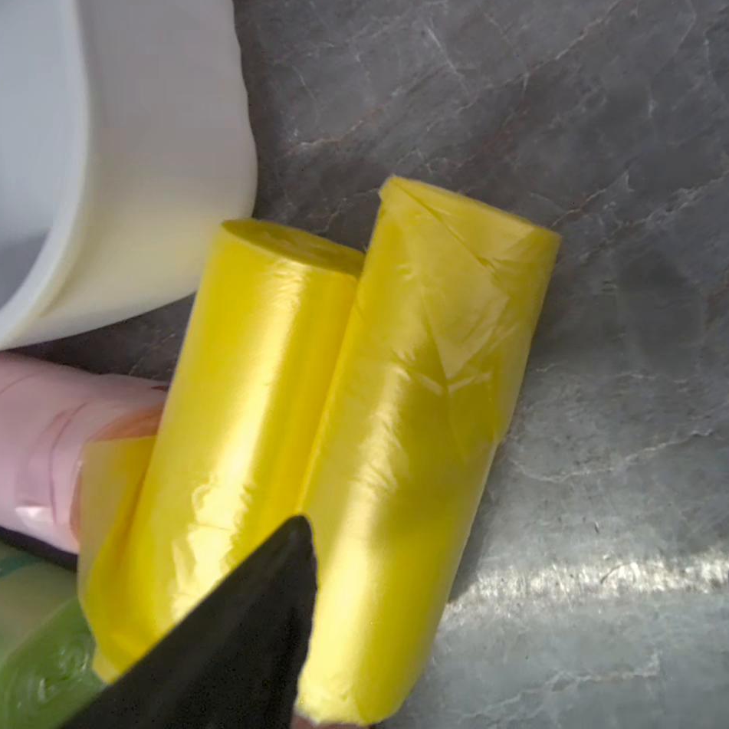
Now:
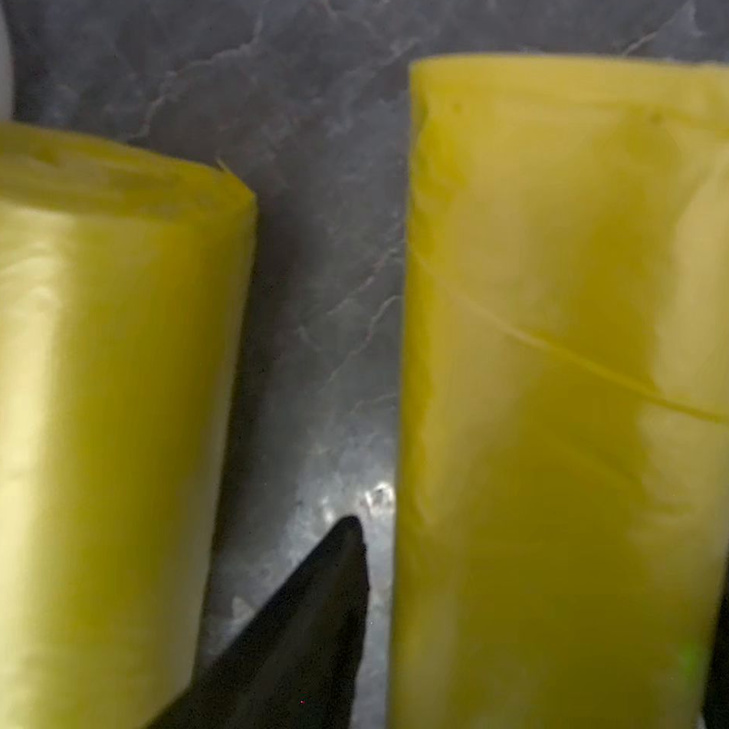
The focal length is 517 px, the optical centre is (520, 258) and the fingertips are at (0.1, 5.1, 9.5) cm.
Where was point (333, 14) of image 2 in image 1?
[431, 172]
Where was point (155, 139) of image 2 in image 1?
[331, 233]
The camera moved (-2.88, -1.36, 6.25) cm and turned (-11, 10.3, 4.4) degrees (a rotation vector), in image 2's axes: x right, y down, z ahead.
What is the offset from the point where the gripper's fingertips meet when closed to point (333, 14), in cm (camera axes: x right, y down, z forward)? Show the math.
In image 1: (431, 172)
Lens distortion: small, but non-square pixels can throw off triangulation
Depth: about 9.4 cm
Right of the camera: about -3.4 cm
Down from the camera: about -4.1 cm
From the fingertips = (right, down, depth) - fingertips = (-3.4, -4.1, 9.4) - (0.1, 5.1, 9.5) = (-3.5, -9.2, -0.1) cm
Would the fingertips close on that exact spot? no
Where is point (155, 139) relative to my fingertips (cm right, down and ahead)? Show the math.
In image 1: (331, 233)
Lens distortion: small
Corrected for the turn = (331, 233) rotated by (11, -10.3, -4.4) degrees = (204, 145)
Disparity in x = 204 - 155 = 49 px
Pixels from centre = 204 - 520 = -316 px
Depth = (focal length * move right - pixels from centre * move ahead) / disparity = (517 * (-2.88) - (-316) * 6.25) / 49 = (-1488.96 - (-1975)) / 49 = 486.04 / 49 = 9.9 cm
Right of the camera: about -7.0 cm
Down from the camera: about -2.1 cm
From the fingertips = (right, down, depth) - fingertips = (-7.0, -2.1, 9.9) - (0.1, 5.1, 9.5) = (-7.1, -7.2, 0.4) cm
Would the fingertips close on that exact spot? no
